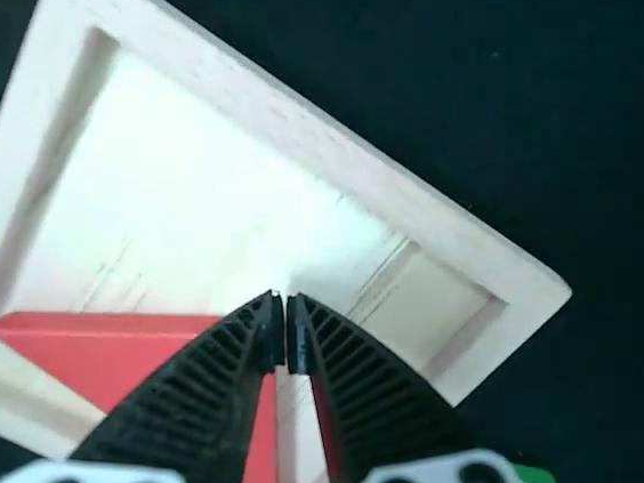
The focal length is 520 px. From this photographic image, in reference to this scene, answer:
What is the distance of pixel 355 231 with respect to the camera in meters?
0.133

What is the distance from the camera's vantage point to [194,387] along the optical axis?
9.5cm

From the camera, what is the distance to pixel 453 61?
4.45 inches

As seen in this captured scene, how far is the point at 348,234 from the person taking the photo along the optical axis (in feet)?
0.439

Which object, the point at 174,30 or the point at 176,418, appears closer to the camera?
the point at 176,418

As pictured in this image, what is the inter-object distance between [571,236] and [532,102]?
0.119 feet

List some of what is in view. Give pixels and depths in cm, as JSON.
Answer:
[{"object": "square wooden tray", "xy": [335, 162], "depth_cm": 12.0}, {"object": "red triangle", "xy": [93, 356], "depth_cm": 14.7}]

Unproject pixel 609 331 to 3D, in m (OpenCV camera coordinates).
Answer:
(0.076, 0.024, 0.140)

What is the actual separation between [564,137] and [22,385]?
165 millimetres

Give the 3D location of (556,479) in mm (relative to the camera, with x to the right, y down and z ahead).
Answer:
(73, 74, 164)

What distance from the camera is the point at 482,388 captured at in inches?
5.88

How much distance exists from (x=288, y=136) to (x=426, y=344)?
7.1 centimetres

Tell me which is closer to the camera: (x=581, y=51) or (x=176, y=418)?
(x=176, y=418)

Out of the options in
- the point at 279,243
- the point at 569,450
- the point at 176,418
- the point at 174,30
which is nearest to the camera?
the point at 176,418

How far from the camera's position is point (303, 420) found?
16.3cm

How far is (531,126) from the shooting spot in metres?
0.119

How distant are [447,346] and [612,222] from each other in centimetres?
5.3

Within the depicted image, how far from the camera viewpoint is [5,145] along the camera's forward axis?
0.123 metres
